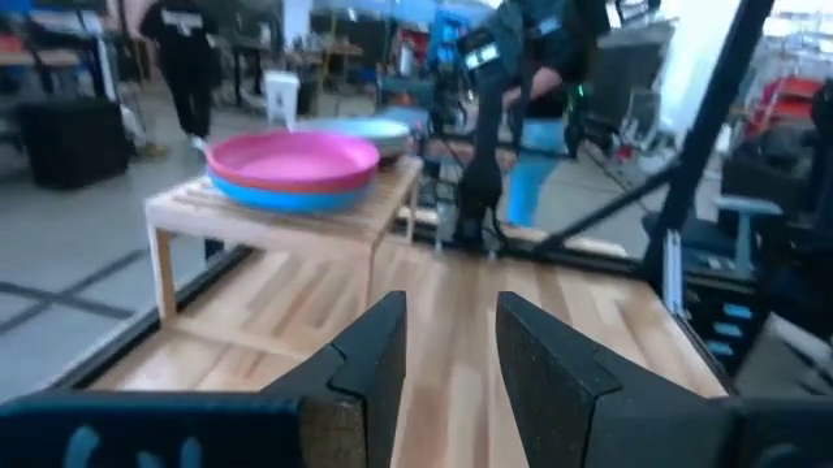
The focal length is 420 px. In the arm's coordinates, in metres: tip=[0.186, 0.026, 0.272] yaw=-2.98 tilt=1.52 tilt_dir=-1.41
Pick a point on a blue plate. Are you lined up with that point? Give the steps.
Blue plate: pixel (300, 203)
Spot straight below the gripper: below the picture
Offset right in the picture ≈ -0.127 m
Offset up in the picture ≈ 0.324 m
Picture right, in the arm's axes = (cos(yaw), sin(yaw)) = (cos(-2.98), sin(-2.98)) = (-0.987, -0.161)
Picture up, in the arm's axes = (-sin(yaw), cos(yaw)) = (0.161, -0.987)
Move = offset right × picture right + offset up × picture up = -0.127 × (-0.987, -0.161) + 0.324 × (0.161, -0.987) = (0.178, -0.299) m
Goal = tip + move = (0.186, 0.026) + (0.178, -0.299) = (0.364, -0.273) m
Length of the move = √(0.178² + (-0.299)²) = 0.348 m
Lined up (within 0.02 m)? 0.348 ≥ 0.02, so no
